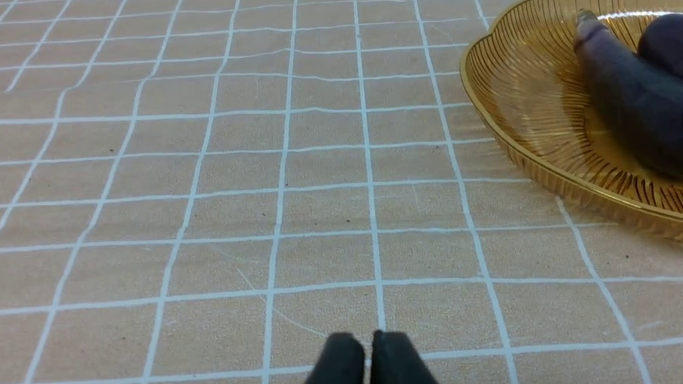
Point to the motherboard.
I can't see the motherboard here.
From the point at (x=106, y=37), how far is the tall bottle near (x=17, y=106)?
I don't see a tall bottle.
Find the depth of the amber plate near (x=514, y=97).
387 mm.
